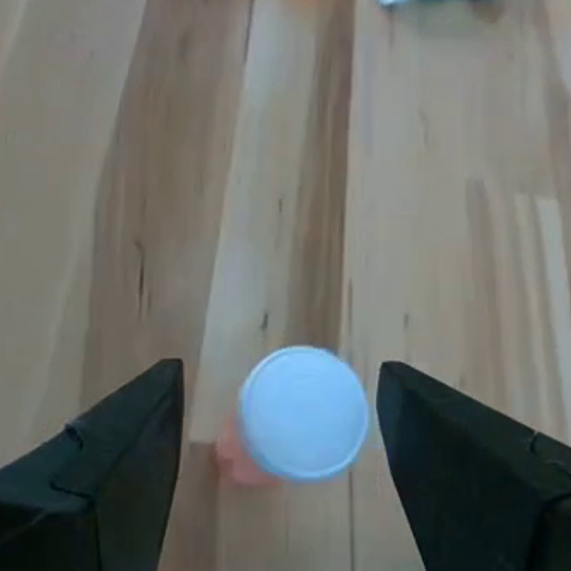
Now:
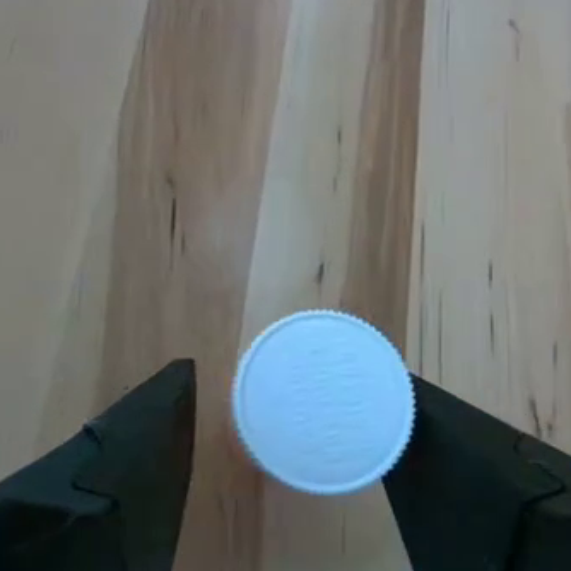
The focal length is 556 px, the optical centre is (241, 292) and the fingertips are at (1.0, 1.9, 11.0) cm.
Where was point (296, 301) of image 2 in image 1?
[245, 346]
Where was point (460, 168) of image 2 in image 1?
[381, 234]
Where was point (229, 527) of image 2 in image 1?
[190, 531]
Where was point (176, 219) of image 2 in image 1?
[144, 278]
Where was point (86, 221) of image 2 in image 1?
[67, 279]
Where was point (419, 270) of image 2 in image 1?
[348, 320]
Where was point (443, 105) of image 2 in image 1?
[366, 181]
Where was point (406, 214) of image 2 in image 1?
[336, 272]
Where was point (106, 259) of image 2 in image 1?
[84, 311]
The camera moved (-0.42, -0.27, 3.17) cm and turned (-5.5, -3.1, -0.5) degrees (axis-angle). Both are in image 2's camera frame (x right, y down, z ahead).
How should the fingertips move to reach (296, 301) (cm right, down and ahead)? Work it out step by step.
Match in image 1: (245, 346)
Lens distortion: small
With the camera's turn undone = (245, 346) rotated by (5.5, 3.1, 0.5) degrees = (275, 293)
Parallax in x = 275 − 296 = -21 px
Pixels from centre = 275 − 241 = 34 px
Depth = (focal length × move right − pixels from centre × move ahead) / parallax = (556 × (-0.42) − 34 × 3.17) / (-21) = (-233.52 − 107.78) / (-21) = -341.3 / (-21) = 16.3 cm
Right of the camera = (x − centre x) × depth / focal length = (296 − 241) × 16.3 / 556 = 1.6 cm
Down from the camera = (y − centre y) × depth / focal length = (301 − 292) × 16.3 / 556 = 0.3 cm
Offset = (right, down, depth) − fingertips = (1.6, 0.3, 16.3) − (1.0, 1.9, 11.0) = (0.6, -1.6, 5.3) cm
Between the fingers? no
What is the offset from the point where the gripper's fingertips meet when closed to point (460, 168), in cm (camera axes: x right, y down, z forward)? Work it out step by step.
Match in image 1: (381, 234)
Lens distortion: small
With the camera's turn undone = (381, 234) rotated by (5.5, 3.1, 0.5) degrees = (417, 179)
Parallax in x = 417 − 460 = -43 px
Pixels from centre = 417 − 241 = 176 px
Depth = (focal length × move right − pixels from centre × move ahead) / parallax = (556 × (-0.42) − 176 × 3.17) / (-43) = (-233.52 − 557.92) / (-43) = -791.44 / (-43) = 18.4 cm
Right of the camera = (x − centre x) × depth / focal length = (460 − 241) × 18.4 / 556 = 7.2 cm
Down from the camera = (y − centre y) × depth / focal length = (168 − 292) × 18.4 / 556 = -4.1 cm
Offset = (right, down, depth) − fingertips = (7.2, -4.1, 18.4) − (1.0, 1.9, 11.0) = (6.2, -6.0, 7.4) cm
Between the fingers? no
